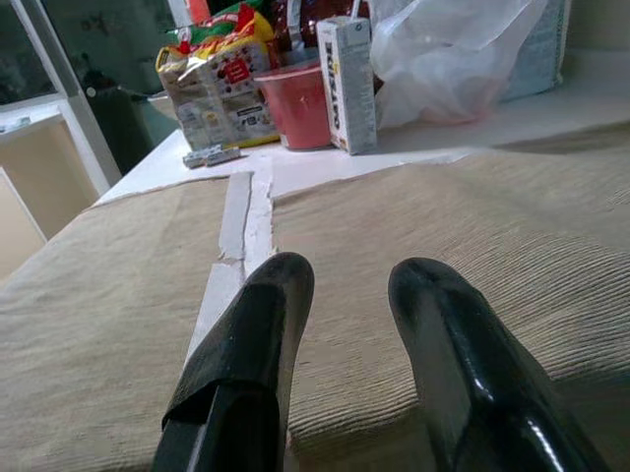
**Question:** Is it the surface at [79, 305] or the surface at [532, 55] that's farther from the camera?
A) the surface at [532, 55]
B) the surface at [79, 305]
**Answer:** A

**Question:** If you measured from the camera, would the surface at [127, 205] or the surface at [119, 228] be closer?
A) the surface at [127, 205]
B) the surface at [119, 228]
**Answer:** B

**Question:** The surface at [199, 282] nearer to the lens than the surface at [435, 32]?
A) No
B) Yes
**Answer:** B

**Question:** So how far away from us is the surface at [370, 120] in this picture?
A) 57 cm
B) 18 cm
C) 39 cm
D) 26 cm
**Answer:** C

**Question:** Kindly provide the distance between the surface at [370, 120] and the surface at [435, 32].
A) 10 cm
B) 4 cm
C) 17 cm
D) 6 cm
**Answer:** A

